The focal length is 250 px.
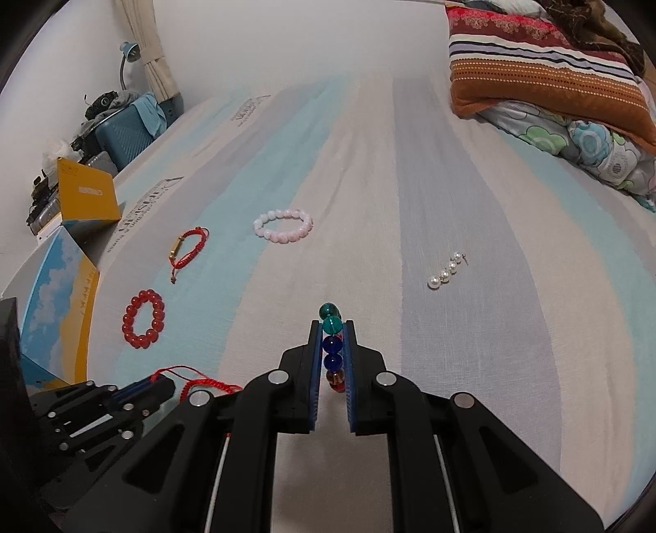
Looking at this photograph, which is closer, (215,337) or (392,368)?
(392,368)

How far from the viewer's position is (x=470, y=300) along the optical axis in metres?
0.210

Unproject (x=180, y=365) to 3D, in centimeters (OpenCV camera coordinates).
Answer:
(-14.8, 9.4, 19.6)

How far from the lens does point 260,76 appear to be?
0.867 meters

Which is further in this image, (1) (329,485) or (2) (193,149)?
(2) (193,149)

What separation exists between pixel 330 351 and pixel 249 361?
0.114 m

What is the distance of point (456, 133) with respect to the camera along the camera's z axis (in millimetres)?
496

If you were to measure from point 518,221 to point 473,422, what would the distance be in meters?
0.323

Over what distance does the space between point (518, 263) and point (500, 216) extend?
0.286 feet

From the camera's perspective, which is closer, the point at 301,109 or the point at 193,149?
the point at 193,149

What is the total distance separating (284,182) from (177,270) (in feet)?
0.715

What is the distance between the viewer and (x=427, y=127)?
51.8 centimetres

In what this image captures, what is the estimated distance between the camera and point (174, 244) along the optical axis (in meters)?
0.315

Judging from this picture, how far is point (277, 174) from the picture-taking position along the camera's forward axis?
41.2 centimetres

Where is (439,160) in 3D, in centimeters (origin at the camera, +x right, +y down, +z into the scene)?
(19.0, -19.4, 40.2)

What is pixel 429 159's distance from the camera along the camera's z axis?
40.7 cm

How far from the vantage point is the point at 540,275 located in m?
0.214
